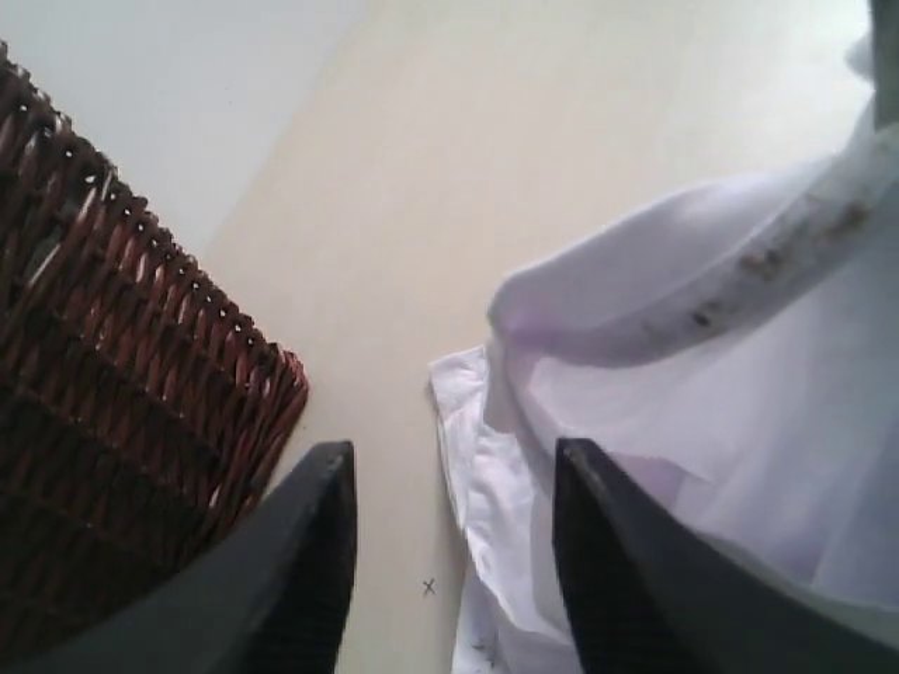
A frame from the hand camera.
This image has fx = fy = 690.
Input: The basket near x=114, y=381 right of the gripper? Yes or no?
Output: no
Input: How far ahead of your fingertips is the basket near x=114, y=381, counting only the way the gripper faces? [inches]
Output: 9.3 in
